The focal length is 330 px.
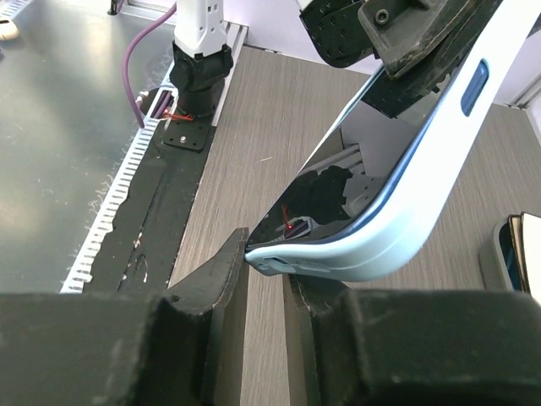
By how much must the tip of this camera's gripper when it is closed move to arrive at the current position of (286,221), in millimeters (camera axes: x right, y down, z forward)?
(8, -11, -29)

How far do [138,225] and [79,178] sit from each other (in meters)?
0.129

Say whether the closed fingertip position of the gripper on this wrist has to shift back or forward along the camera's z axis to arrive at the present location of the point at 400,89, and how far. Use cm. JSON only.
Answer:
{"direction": "back", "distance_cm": 2.6}

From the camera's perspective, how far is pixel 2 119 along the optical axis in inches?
21.32

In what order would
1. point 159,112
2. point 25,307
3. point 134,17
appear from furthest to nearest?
point 134,17 → point 159,112 → point 25,307

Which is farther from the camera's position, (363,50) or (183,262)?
(183,262)

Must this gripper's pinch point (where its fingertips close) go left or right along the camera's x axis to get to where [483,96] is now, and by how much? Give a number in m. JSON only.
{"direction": "right", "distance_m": 0.055}

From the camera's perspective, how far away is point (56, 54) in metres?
0.642

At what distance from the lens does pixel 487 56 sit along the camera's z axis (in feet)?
0.265

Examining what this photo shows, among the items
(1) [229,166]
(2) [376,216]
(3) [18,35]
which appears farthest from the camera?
(3) [18,35]

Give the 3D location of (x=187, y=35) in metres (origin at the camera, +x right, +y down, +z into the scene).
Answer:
(-0.119, -0.233, 0.460)

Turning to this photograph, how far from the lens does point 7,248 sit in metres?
0.435

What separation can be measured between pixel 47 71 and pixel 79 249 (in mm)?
386

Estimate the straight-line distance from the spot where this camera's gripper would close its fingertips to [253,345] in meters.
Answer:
0.317

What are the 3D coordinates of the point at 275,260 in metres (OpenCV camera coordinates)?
(0.001, 0.018, 0.102)

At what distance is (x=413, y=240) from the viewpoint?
2.89 inches

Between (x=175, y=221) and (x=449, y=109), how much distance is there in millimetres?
459

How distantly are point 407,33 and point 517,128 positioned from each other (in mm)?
815

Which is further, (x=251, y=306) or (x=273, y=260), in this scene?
(x=251, y=306)

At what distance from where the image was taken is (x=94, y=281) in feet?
1.407

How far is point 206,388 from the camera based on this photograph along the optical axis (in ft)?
0.185

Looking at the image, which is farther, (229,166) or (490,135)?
(490,135)

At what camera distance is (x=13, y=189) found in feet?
1.576

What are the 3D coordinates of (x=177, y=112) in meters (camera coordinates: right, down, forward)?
(-0.170, -0.161, 0.593)

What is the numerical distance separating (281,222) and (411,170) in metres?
0.056

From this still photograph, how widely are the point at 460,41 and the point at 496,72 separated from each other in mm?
32

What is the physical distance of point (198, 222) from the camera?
50.0cm
